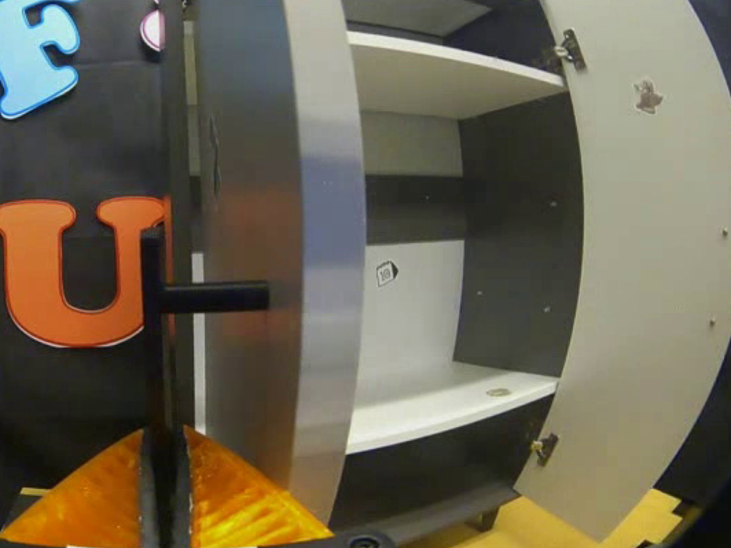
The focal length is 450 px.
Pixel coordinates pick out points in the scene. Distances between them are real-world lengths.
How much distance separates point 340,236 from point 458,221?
534 millimetres

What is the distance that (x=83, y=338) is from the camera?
0.570 meters

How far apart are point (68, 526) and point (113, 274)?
0.619 meters

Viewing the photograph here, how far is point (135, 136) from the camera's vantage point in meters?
0.587

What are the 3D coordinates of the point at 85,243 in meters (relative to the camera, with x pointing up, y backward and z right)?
(0.050, -0.562, -0.417)

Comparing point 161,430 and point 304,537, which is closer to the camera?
point 304,537

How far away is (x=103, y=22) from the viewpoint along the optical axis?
0.536 meters

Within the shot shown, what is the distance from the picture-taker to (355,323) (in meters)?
0.114

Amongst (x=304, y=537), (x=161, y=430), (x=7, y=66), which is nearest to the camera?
(x=304, y=537)

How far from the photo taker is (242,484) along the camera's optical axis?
105 millimetres

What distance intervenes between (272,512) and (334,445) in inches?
1.22

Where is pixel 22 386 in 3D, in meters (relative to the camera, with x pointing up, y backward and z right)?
(-0.227, -0.526, -0.524)

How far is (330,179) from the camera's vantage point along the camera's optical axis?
0.347ft

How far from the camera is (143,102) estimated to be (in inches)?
23.12

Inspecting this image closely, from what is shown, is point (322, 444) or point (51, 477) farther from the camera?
point (51, 477)

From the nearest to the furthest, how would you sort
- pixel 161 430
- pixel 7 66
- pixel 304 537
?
pixel 304 537 < pixel 161 430 < pixel 7 66

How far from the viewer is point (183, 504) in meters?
0.088

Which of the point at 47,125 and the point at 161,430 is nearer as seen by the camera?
the point at 161,430

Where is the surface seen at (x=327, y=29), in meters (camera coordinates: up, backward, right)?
(0.072, -0.101, -0.004)

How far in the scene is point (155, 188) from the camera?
61.4 centimetres

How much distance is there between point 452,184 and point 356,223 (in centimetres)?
53.1

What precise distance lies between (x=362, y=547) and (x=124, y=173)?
0.677m

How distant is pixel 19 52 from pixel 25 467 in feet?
2.786
